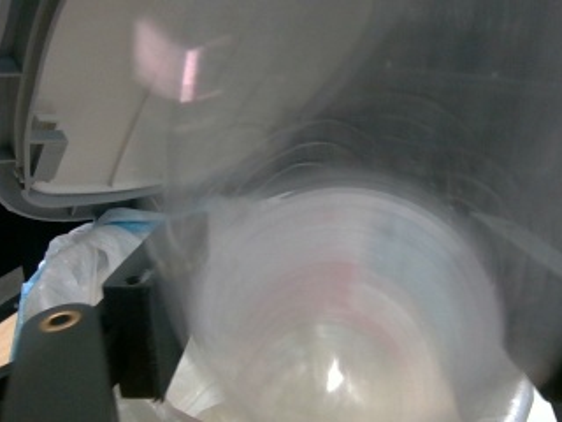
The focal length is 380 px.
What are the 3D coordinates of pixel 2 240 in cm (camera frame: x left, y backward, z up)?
(99.0, -140.6, -10.3)

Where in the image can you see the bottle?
[343,298]

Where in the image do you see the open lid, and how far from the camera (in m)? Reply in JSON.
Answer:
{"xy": [106, 97], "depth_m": 0.156}

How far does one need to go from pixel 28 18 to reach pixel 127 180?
113 millimetres

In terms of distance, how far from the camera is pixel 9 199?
16.2 cm

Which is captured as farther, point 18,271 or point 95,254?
point 18,271

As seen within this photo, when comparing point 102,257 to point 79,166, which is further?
point 102,257

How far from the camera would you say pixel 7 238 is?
142.2cm

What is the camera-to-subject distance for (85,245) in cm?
22.3

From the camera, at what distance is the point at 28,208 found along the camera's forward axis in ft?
0.57

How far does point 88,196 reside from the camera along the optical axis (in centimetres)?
19.7

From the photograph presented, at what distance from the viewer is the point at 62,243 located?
22.1cm

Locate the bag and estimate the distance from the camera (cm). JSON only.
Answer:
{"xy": [69, 255], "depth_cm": 21.8}

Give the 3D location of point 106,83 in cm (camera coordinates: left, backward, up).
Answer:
(6.7, -15.0, 4.9)

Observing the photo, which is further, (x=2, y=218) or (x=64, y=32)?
(x=2, y=218)

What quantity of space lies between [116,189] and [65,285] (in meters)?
0.06

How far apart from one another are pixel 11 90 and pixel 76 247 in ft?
0.39

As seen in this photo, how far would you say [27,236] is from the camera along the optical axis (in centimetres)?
144.0

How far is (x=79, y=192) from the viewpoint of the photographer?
0.19m

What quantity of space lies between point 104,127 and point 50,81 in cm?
4.0
